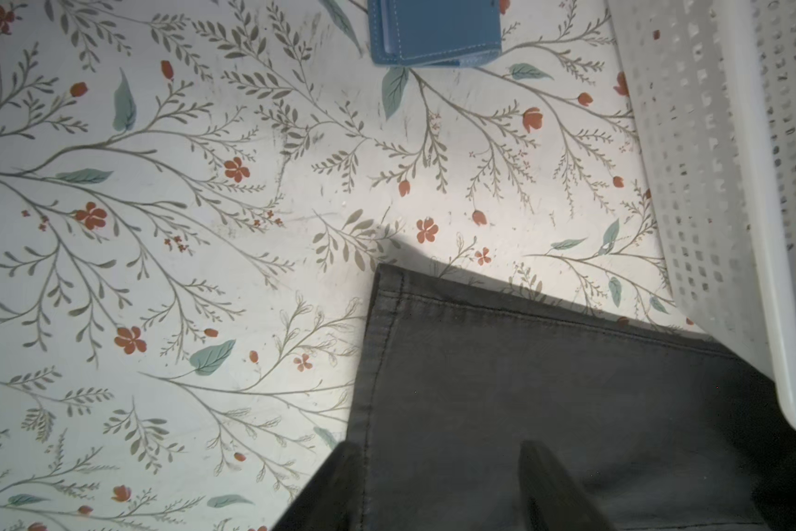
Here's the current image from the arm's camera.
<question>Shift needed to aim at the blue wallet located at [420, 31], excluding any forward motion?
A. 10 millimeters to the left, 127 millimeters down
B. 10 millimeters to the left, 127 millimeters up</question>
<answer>B</answer>
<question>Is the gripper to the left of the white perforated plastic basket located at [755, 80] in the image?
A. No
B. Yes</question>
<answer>B</answer>
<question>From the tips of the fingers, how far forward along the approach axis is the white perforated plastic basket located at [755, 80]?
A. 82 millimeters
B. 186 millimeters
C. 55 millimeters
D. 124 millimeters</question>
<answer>A</answer>
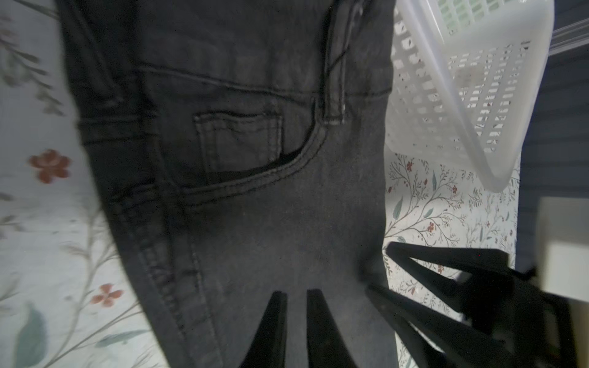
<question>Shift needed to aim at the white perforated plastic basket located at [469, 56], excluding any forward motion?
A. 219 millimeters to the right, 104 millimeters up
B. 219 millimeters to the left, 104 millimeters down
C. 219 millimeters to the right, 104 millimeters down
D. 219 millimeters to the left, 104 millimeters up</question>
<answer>A</answer>
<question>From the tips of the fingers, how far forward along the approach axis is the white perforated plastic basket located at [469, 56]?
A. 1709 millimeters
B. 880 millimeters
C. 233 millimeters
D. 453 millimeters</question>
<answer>C</answer>
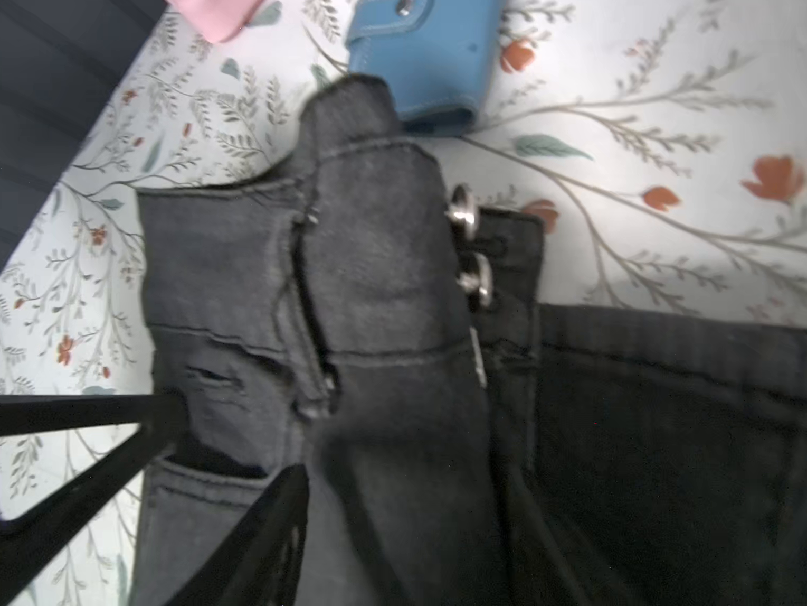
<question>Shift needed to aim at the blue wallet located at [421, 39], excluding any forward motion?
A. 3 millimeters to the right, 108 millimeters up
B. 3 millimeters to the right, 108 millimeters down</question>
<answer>A</answer>
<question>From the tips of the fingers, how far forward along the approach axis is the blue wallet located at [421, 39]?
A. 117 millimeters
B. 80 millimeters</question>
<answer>A</answer>
